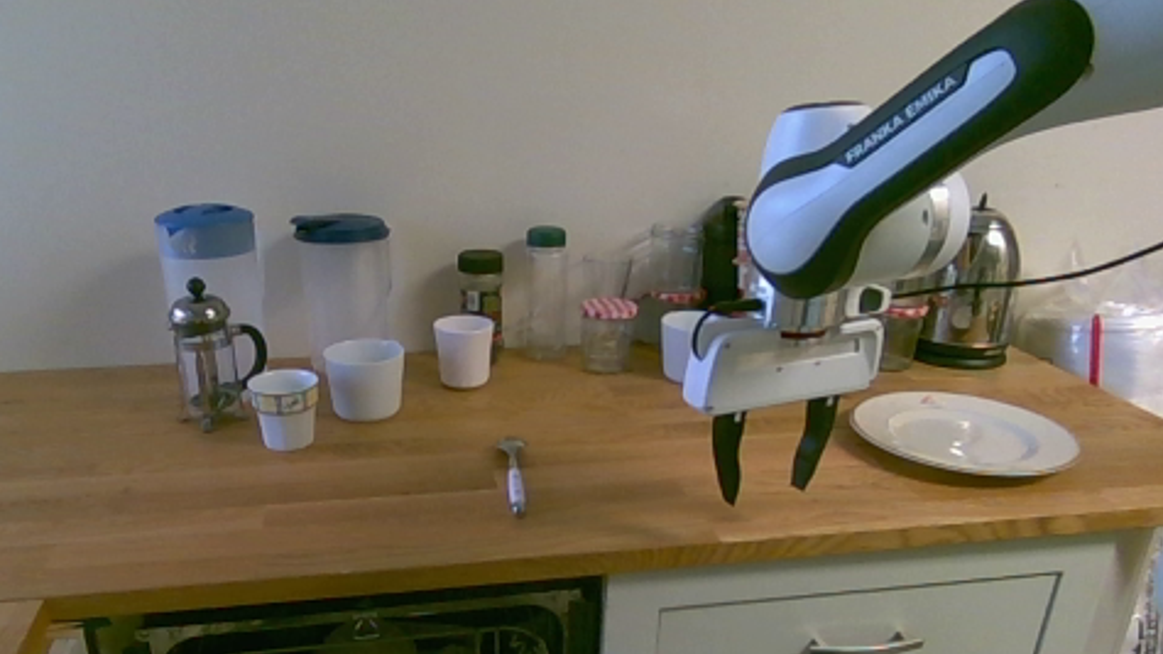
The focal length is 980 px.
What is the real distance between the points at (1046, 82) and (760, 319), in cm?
31.2
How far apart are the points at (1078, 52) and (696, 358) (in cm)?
35.9
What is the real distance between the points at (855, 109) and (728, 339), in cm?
20.1
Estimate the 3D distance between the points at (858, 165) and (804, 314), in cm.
19.3
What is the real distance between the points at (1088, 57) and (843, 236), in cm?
16.7
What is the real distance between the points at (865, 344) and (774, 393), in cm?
10.2
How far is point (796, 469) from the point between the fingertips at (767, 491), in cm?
4.2
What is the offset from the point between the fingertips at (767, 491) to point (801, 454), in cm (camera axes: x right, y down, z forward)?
3.5, -3.5, 0.6
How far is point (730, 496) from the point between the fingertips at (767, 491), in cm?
5.0
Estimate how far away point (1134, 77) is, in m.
0.548
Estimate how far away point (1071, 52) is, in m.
0.545
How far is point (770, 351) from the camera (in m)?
0.854
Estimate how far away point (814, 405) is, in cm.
91.7
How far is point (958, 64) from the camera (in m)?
0.587
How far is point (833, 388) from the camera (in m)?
0.897
